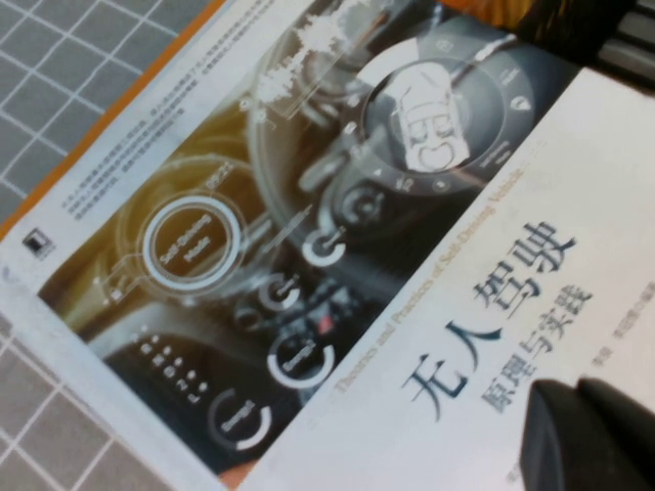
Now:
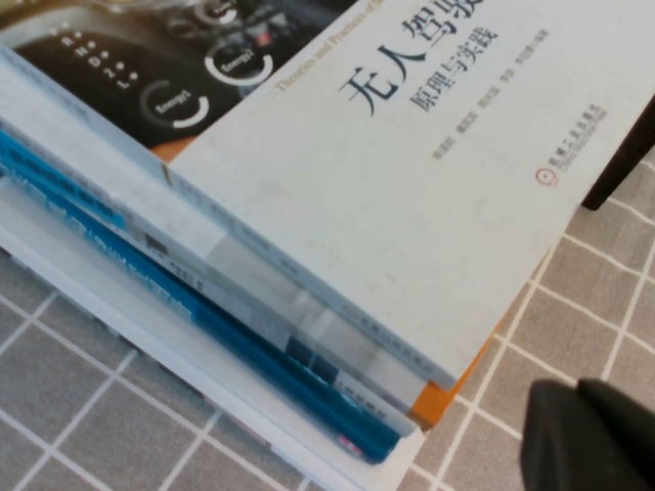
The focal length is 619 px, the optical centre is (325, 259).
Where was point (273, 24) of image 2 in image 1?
[335, 303]
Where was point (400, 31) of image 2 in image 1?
[472, 298]
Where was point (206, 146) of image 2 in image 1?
[266, 471]
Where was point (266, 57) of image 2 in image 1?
[327, 349]
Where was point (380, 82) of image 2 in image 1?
[447, 373]
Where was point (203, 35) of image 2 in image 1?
[266, 325]
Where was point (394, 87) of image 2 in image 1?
[463, 380]
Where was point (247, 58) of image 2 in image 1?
[308, 352]
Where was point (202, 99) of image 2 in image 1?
[264, 411]
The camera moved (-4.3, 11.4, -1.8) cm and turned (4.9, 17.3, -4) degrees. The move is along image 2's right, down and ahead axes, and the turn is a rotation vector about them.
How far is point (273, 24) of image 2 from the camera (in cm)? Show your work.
Same point in image 1: (335, 303)
Lens distortion: small
With the camera's turn undone = (335, 303) rotated by (-4.9, -17.3, 4) degrees = (137, 354)
Shift in y = 354 - 24 = 330 px
Pixels from centre = 354 - 259 = 95 px
Depth = (focal length · move down - pixels from centre · move ahead) / shift = (619 · 11.4 - 95 · (-1.8)) / 330 = (7056.6 - (-171)) / 330 = 7227.6 / 330 = 21.9 cm
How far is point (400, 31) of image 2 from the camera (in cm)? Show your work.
Same point in image 1: (472, 298)
Lens distortion: small
With the camera's turn undone = (472, 298) rotated by (-4.9, -17.3, 4) degrees = (278, 354)
Shift in y = 354 - 31 = 323 px
Pixels from centre = 354 - 259 = 95 px
Depth = (focal length · move down - pixels from centre · move ahead) / shift = (619 · 11.4 - 95 · (-1.8)) / 323 = (7056.6 - (-171)) / 323 = 7227.6 / 323 = 22.4 cm
